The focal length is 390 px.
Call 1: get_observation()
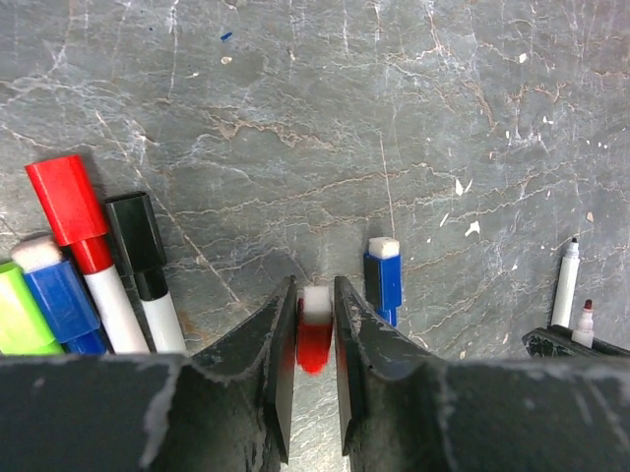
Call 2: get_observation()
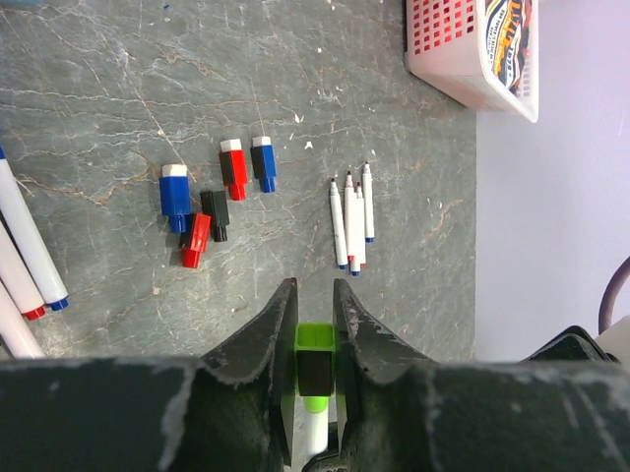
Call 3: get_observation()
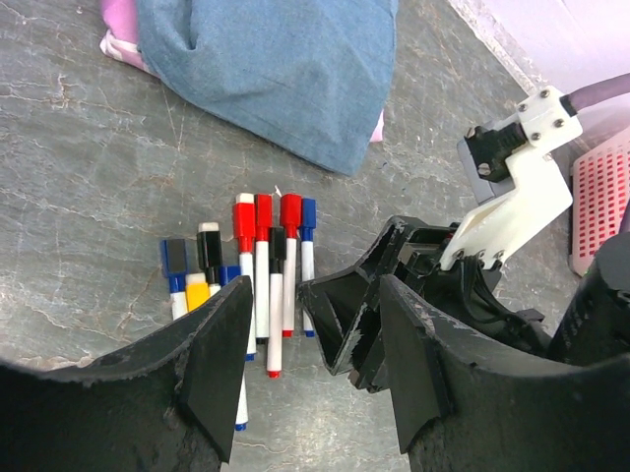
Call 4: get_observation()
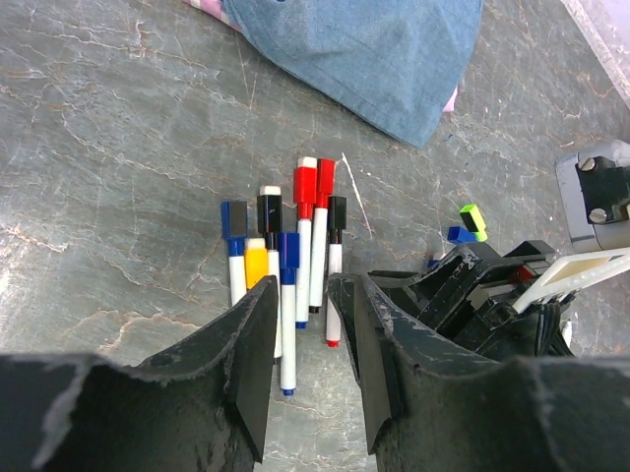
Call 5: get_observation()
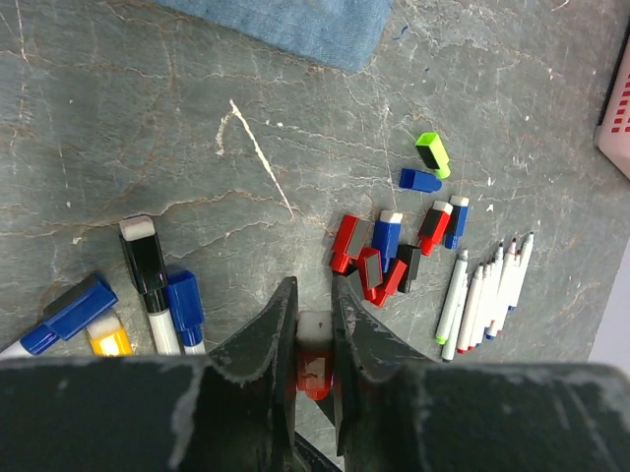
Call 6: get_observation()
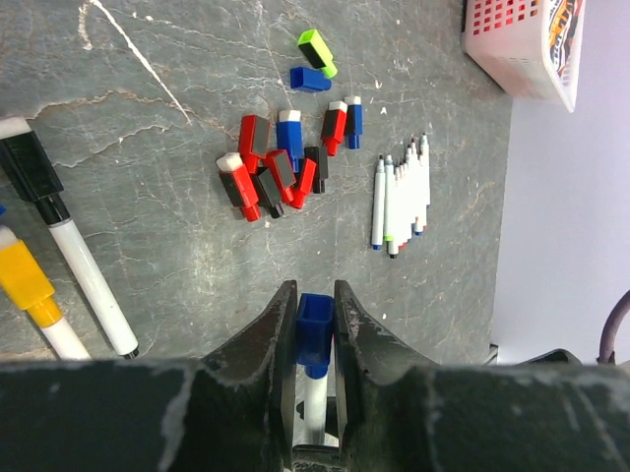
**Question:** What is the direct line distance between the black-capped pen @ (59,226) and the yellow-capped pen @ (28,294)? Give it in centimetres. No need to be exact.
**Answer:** About 3 cm.

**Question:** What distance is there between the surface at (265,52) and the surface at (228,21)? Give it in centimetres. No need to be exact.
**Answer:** About 3 cm.

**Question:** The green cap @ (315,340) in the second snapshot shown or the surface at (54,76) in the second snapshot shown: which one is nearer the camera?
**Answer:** The green cap @ (315,340) in the second snapshot shown.

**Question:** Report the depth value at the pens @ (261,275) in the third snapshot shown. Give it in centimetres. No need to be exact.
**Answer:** About 27 cm.

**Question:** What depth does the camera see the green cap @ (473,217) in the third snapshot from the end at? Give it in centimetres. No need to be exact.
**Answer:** About 34 cm.

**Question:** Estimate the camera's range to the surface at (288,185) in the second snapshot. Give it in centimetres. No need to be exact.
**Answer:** About 32 cm.

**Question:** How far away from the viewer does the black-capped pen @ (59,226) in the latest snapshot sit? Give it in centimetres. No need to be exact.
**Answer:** About 15 cm.

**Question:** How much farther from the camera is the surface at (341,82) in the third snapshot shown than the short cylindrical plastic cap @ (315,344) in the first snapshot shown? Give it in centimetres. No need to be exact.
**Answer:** 16 cm.

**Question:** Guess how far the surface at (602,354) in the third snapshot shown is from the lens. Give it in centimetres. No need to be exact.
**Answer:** About 11 cm.

